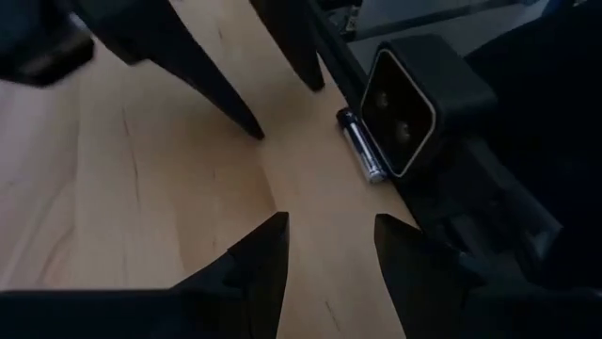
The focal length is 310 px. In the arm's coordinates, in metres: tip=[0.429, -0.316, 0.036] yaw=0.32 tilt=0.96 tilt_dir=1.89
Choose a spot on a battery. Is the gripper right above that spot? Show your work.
Battery: at (362, 146)
Where the gripper would land: (327, 252)
Error right in the picture ≈ 0.019 m
Error up in the picture ≈ 0.052 m
Picture right, in the arm's axes = (cos(yaw), sin(yaw)) = (cos(0.32), sin(0.32)) = (0.949, 0.315)
Picture up, in the arm's axes = (-sin(yaw), cos(yaw)) = (-0.315, 0.949)
Move = error right × picture right + error up × picture up = 0.019 × (0.949, 0.315) + 0.052 × (-0.315, 0.949) = (0.002, 0.055) m
Target = tip + move = (0.429, -0.316) + (0.002, 0.055) = (0.431, -0.261) m
Distance to move = √(0.002² + 0.055²) = 0.055 m
Lined up (within 0.02 m)? 0.055 ≥ 0.02, so no
